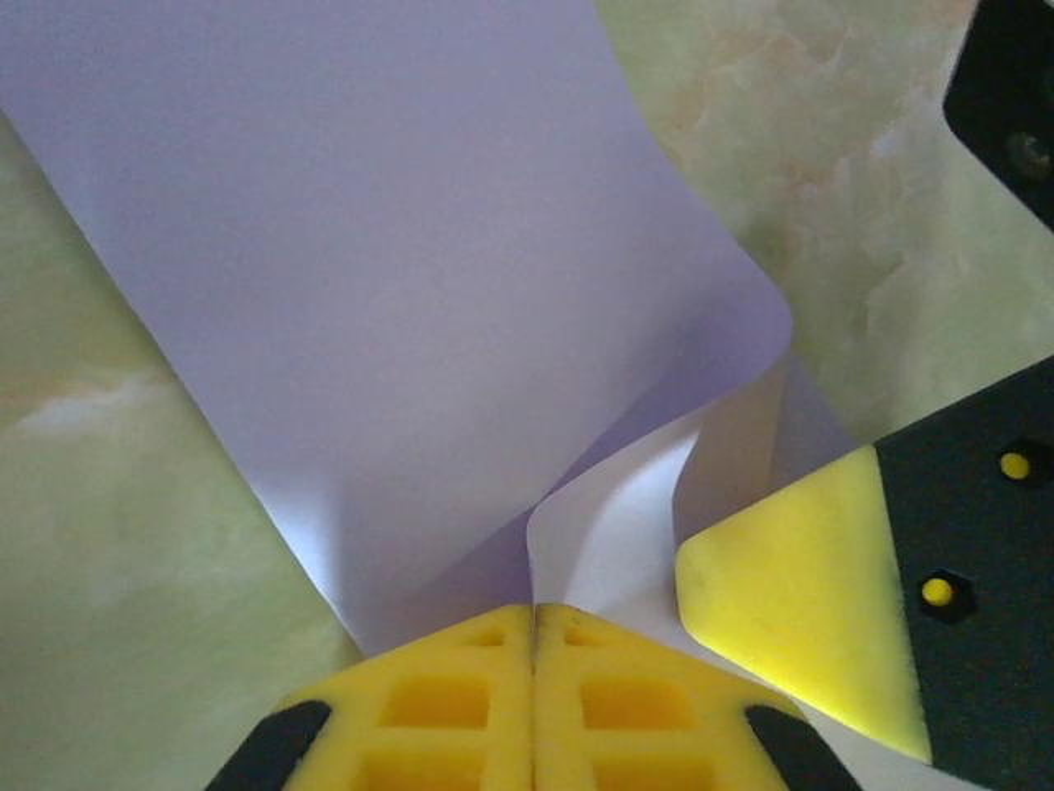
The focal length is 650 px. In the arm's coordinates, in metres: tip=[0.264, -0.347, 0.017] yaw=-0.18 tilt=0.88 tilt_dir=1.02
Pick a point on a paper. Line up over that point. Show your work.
Paper: pixel (401, 231)
Spot straight below the gripper: (525, 597)
Error right in the image ~ -0.022 m
Error up in the image ~ 0.056 m
Image right, in the arm's axes = (cos(yaw), sin(yaw)) = (cos(-0.18), sin(-0.18)) = (0.984, -0.179)
Image up, in the arm's axes = (-sin(yaw), cos(yaw)) = (0.179, 0.984)
Move = error right * image right + error up * image up = -0.022 * (0.984, -0.179) + 0.056 * (0.179, 0.984) = (-0.012, 0.059) m
Goal = tip + move = (0.264, -0.347) + (-0.012, 0.059) = (0.252, -0.288) m
Length of the move = sqrt((-0.012)**2 + 0.059**2) = 0.060 m
Already lined up (within 0.02 m)? 0.060 >= 0.02, so no
